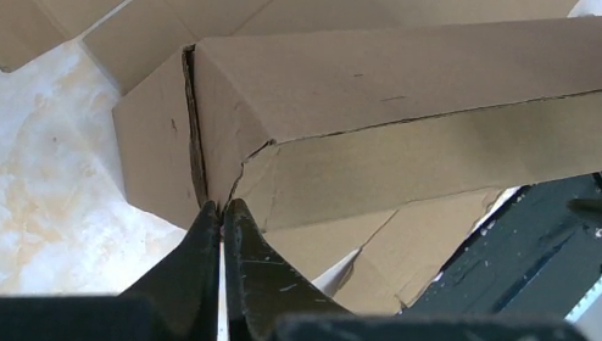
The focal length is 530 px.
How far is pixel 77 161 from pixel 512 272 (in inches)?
14.32

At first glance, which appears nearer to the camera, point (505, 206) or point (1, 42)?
point (1, 42)

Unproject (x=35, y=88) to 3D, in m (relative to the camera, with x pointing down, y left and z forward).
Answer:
(-0.049, 0.158, 0.293)

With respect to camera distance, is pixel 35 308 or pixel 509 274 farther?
pixel 509 274

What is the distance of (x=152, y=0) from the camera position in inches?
12.67

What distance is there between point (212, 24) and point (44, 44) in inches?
4.30

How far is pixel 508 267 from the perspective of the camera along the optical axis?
18.55 inches

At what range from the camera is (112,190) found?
1.041ft

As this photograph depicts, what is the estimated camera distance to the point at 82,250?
1.021 feet

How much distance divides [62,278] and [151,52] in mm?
151

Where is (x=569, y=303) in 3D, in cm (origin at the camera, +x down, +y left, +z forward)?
(11.5, -23.1, 50.1)

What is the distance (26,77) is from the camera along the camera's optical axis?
29.0 cm

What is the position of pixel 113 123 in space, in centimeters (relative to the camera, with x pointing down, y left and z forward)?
(-2.9, 11.6, 31.3)

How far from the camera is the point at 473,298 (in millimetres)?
455

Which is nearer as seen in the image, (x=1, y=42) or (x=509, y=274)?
(x=1, y=42)

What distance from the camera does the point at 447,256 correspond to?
43.7 centimetres

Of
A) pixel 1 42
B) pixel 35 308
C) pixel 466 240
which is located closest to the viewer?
pixel 35 308

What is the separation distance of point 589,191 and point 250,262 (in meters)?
0.491

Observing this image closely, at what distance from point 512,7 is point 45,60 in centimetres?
37.5

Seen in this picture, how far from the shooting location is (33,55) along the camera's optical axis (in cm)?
26.9

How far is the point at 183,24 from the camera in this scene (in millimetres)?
332

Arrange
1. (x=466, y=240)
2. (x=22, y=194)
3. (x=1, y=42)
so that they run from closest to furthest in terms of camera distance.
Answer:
(x=1, y=42), (x=22, y=194), (x=466, y=240)

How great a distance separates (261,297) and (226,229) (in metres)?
0.040
